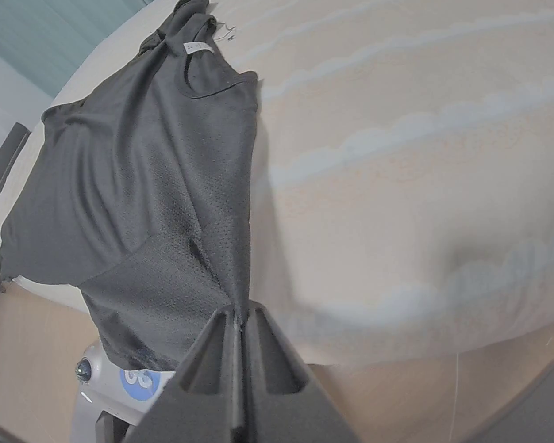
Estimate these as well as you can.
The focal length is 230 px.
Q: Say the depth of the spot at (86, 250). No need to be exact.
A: 15 cm
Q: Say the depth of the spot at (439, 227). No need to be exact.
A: 9 cm
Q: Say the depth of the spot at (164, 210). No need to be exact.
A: 13 cm
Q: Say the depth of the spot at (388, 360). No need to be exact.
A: 9 cm
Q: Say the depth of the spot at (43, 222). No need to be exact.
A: 20 cm
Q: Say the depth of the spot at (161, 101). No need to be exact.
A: 19 cm
